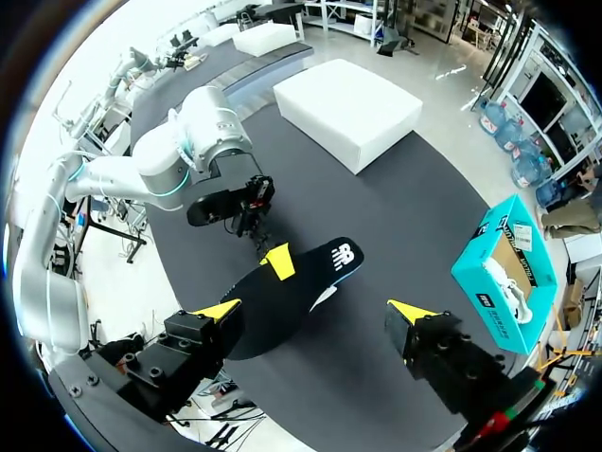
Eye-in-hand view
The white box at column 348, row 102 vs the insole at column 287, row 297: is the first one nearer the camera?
No
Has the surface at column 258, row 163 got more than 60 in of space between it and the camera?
No
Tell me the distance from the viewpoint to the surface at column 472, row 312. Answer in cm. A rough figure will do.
38 cm
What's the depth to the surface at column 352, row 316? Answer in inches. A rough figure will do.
18 in
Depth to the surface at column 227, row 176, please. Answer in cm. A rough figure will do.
23 cm
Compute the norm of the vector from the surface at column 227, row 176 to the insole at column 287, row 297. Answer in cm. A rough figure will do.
16 cm
